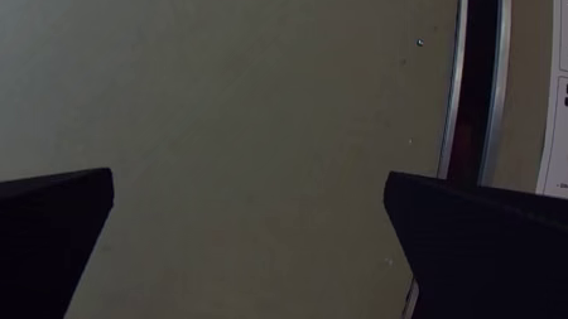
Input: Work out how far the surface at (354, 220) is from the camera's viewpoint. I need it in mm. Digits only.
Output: 672
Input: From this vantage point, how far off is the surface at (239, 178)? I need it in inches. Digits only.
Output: 25.1
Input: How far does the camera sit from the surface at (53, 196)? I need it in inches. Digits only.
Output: 3.0
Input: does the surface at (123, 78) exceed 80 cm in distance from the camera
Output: no
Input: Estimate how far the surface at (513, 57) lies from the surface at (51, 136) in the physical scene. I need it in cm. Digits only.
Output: 77.3
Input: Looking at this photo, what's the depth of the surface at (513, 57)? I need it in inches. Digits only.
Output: 26.6
